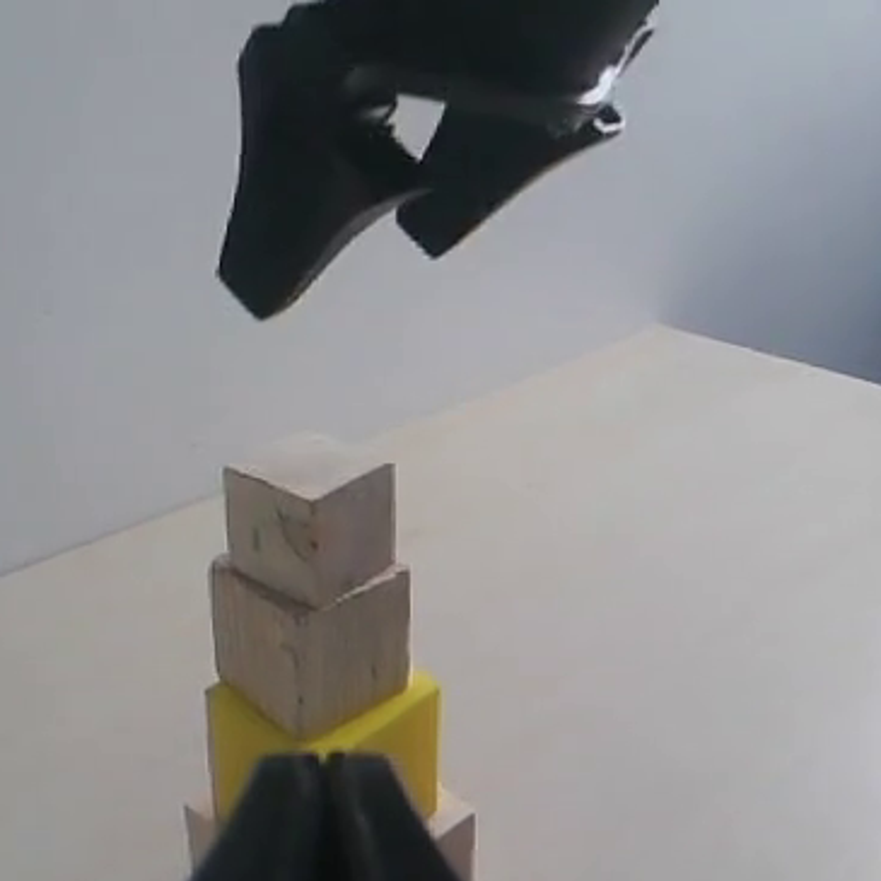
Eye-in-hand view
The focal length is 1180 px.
(1) Within the camera frame, is the yellow cube seen at 399,730 situated up or down from the smaller pale wood cube seen at 307,508?
Solution: down
(2) Is the smaller pale wood cube seen at 307,508 too big across to fit between gripper fingers set to 10 centimetres?
Solution: no
